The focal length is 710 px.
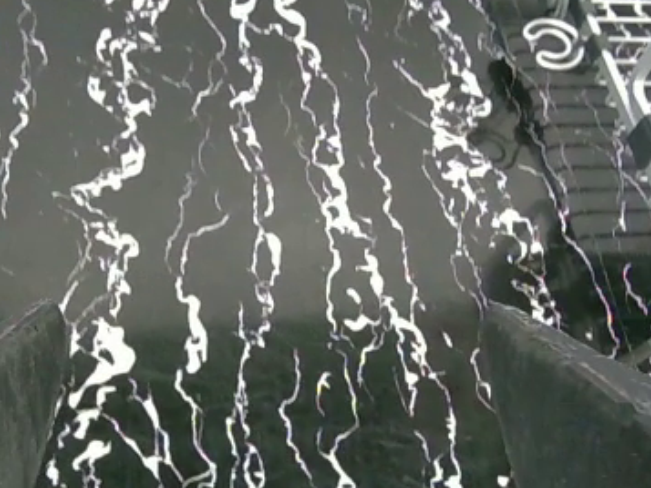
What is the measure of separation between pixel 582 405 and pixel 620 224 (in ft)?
1.619

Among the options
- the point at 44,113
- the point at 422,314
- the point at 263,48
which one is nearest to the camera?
the point at 422,314

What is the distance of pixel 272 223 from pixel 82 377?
0.549 ft

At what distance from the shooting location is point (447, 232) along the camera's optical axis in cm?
53.0

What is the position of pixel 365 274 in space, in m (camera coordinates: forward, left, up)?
(0.501, -0.027, -0.021)

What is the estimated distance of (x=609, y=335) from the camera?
507 mm

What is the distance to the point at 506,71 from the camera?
625mm

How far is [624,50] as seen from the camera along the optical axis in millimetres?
659

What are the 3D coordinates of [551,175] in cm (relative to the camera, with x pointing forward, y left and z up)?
(57.2, -17.9, 5.4)

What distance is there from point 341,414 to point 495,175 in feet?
0.763

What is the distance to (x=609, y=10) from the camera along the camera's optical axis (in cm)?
67.8

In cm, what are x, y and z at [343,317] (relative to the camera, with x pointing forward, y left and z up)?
(48.1, -1.2, -4.9)

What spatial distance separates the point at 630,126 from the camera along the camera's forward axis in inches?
20.61

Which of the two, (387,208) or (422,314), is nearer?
(422,314)

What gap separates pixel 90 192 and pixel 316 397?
216 millimetres

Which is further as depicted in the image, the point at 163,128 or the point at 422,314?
the point at 163,128

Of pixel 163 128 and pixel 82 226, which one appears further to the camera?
pixel 163 128

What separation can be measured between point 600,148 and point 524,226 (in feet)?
0.376

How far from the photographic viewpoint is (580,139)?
23.54 inches

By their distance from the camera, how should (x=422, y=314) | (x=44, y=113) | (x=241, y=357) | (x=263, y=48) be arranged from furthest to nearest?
(x=263, y=48) → (x=44, y=113) → (x=422, y=314) → (x=241, y=357)

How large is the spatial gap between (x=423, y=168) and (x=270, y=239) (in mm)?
139

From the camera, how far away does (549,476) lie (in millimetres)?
117

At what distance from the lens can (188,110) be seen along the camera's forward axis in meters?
0.549
